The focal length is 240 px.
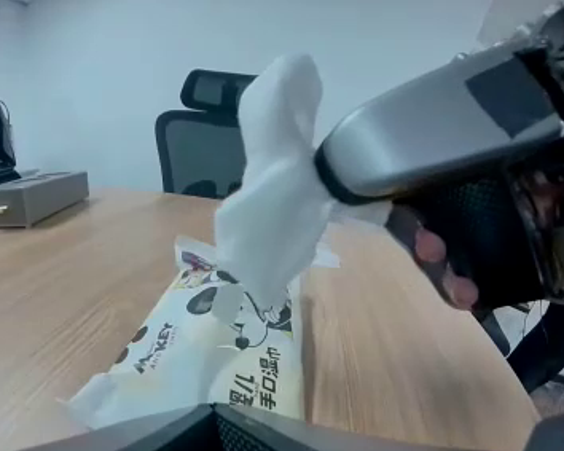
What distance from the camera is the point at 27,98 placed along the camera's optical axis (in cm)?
123.3

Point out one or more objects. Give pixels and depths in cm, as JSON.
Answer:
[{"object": "white wipe", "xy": [274, 171], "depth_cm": 7.7}, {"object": "pack", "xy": [207, 346], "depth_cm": 10.6}]

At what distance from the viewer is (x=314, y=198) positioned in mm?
79

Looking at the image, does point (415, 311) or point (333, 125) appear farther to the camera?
point (333, 125)

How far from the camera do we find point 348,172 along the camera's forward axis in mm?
71

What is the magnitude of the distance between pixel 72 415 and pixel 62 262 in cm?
19.7

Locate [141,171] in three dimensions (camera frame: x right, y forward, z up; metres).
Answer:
(-0.875, 1.405, 0.395)

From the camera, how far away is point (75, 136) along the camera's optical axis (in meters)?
1.338

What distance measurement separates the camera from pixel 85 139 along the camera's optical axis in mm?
1349

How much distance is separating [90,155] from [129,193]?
4.218ft

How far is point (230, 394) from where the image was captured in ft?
0.317

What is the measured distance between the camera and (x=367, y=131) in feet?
0.227

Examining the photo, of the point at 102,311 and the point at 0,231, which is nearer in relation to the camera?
the point at 102,311

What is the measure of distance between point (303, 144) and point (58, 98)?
7.240 ft

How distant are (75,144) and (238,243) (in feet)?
6.600

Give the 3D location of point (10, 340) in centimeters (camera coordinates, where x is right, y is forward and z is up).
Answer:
(-17.5, 8.0, -6.6)

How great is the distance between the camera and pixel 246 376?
108mm
